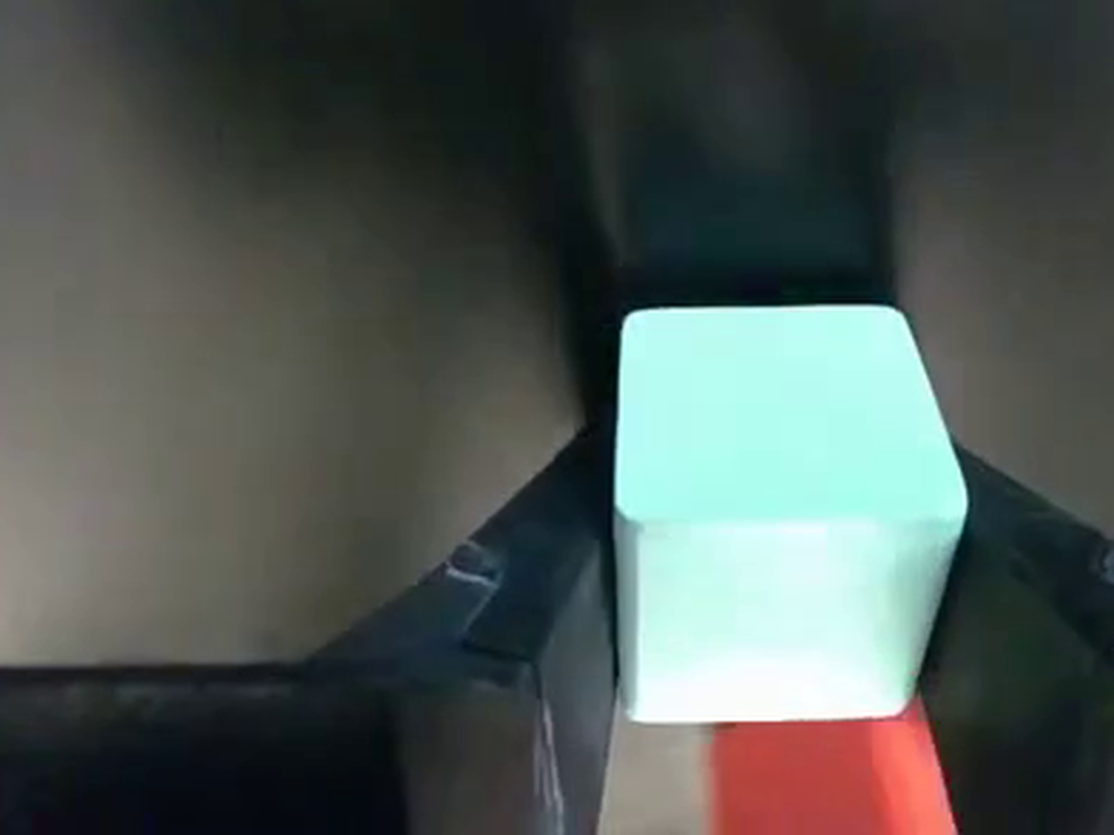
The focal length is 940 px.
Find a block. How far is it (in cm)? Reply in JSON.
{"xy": [788, 475], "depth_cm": 8.1}
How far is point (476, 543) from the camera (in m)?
0.08
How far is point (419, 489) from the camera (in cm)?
11.6
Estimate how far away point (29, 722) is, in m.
0.04
